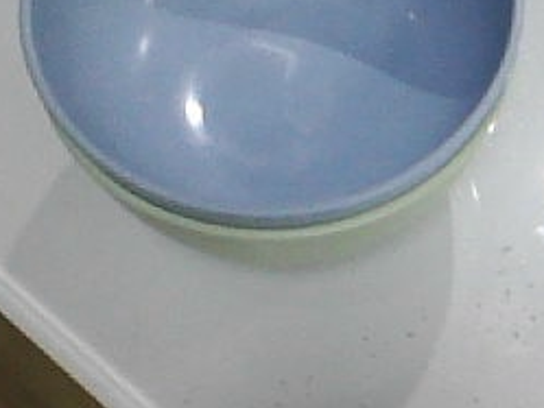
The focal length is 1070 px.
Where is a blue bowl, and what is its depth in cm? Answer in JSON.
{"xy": [267, 18], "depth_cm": 34.8}
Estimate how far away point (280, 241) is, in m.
0.29
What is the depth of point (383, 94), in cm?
34.0
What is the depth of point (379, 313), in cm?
32.7
